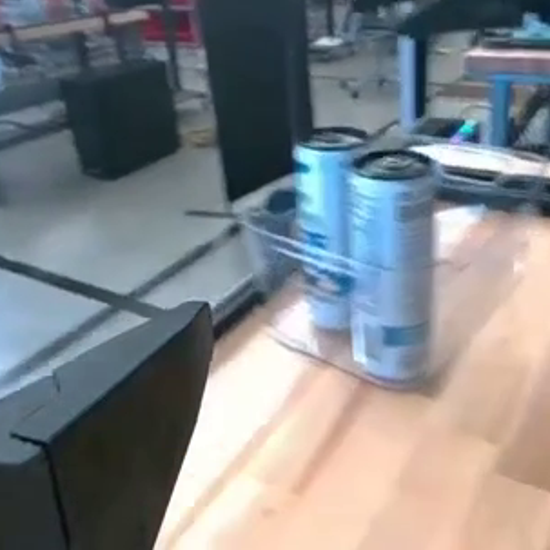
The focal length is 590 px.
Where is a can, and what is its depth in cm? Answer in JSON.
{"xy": [394, 175], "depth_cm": 36.4}
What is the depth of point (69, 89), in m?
3.242
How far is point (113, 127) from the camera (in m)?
3.308
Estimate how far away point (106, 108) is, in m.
3.253
